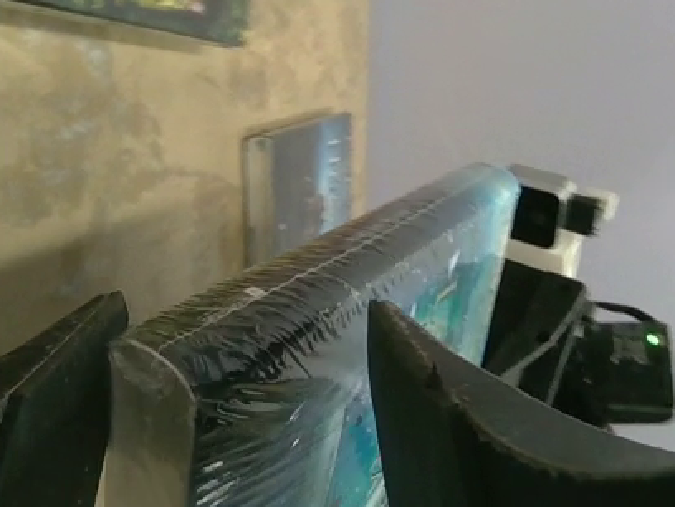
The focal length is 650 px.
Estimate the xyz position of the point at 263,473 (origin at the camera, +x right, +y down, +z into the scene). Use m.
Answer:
(-0.016, 0.046, 0.137)

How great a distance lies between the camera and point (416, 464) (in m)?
0.103

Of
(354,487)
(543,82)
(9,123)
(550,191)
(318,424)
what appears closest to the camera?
(318,424)

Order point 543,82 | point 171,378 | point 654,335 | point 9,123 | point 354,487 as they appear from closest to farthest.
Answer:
point 171,378, point 354,487, point 9,123, point 654,335, point 543,82

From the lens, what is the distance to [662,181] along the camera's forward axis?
75.7cm

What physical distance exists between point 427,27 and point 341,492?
690 millimetres

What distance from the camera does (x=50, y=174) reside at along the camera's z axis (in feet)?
0.831

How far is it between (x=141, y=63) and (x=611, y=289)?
66.2 centimetres

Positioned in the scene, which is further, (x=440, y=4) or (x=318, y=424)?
(x=440, y=4)

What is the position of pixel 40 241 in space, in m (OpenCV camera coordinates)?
(-0.120, -0.005, 0.252)

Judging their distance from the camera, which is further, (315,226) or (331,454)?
(315,226)

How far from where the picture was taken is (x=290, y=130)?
0.475 meters

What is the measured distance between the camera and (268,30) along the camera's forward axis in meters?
0.466

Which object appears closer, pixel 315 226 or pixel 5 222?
pixel 5 222

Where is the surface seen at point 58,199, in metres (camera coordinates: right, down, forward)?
(-0.117, -0.022, 0.260)

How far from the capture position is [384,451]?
128 mm

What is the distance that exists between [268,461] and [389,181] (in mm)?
710

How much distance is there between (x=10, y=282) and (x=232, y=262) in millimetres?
206

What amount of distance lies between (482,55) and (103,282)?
605 mm

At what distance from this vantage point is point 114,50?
0.286 meters

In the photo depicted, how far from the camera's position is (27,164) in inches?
9.44

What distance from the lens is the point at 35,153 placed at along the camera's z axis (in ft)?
0.801

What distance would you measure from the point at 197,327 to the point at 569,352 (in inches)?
14.14
